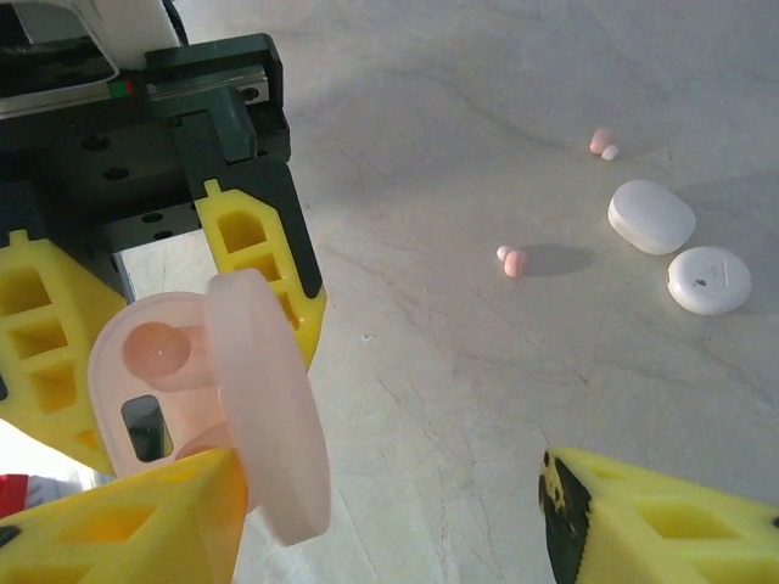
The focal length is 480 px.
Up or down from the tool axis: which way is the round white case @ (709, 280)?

down

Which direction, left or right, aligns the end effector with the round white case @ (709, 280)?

right

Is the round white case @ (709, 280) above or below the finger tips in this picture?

above

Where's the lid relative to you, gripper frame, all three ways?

left: 22 millimeters, then up: 13 millimeters, then forward: 1 millimeter

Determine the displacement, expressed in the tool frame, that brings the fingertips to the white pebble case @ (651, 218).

right: 188 millimeters, then down: 29 millimeters, then forward: 260 millimeters

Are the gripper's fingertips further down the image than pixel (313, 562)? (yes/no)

no

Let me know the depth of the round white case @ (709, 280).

about 318 millimeters

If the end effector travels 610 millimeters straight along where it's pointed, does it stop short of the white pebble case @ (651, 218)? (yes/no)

no

